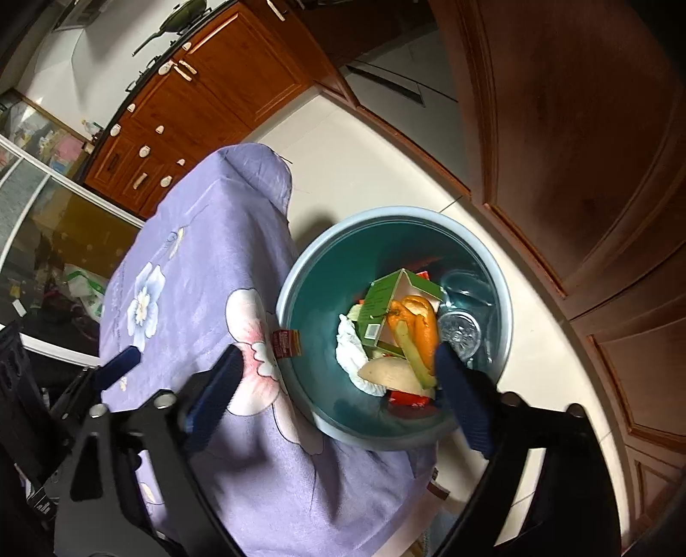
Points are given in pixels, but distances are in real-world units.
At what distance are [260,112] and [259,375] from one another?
1414mm

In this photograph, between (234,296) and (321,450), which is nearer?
(321,450)

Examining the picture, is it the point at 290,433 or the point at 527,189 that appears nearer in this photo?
the point at 290,433

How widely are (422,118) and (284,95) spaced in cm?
100.8

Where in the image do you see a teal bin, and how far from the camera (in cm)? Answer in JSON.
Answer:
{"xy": [309, 343], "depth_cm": 31.9}

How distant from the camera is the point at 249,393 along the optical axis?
200 millimetres

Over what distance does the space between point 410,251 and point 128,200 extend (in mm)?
1612

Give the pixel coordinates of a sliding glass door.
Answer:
[43, 214]

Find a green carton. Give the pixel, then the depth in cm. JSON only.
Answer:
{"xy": [384, 296], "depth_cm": 31.5}

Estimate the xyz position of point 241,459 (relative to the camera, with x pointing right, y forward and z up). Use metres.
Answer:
(-0.088, 0.183, -0.166)

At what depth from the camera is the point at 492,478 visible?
0.142 feet

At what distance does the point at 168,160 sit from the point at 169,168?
0.052m

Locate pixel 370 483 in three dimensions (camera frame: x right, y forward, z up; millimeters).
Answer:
(29, 189, -194)

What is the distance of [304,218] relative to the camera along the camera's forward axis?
0.955m

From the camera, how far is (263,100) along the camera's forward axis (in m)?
1.128

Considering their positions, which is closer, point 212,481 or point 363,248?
point 212,481

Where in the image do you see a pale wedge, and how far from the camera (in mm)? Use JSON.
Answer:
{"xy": [392, 373], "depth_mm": 276}

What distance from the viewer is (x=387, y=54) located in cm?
38.2

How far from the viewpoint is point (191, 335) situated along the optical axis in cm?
26.4

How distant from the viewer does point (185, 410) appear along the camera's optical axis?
6.7 cm

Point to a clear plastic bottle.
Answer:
(461, 330)

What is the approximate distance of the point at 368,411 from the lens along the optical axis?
0.930ft

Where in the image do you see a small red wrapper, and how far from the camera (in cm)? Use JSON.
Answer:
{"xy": [286, 343], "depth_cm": 27.6}
